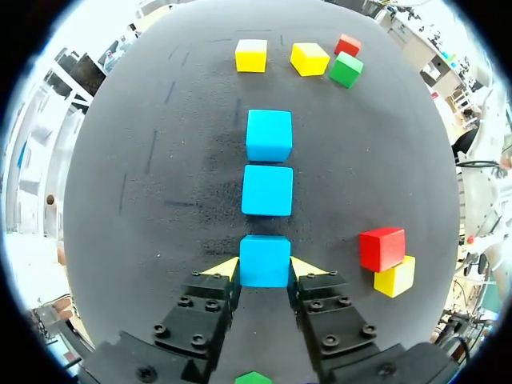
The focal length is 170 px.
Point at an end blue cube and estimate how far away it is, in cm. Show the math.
Pixel: (265, 261)
Endpoints: (239, 261), (290, 261)
Apparent size = 290 - 239 = 51 px
Real size ≈ 3.0 cm
Distance from the camera = focal length × real size / apparent size = 170 × 3.0 / 51 = 10.0 cm
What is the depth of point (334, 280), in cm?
6.9
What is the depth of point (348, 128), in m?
0.14
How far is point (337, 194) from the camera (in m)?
0.13
